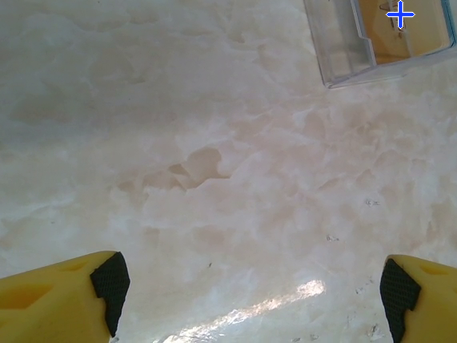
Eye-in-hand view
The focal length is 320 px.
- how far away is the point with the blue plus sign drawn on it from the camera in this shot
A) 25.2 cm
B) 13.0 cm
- A)
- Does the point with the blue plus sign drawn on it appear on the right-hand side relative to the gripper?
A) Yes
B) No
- A)
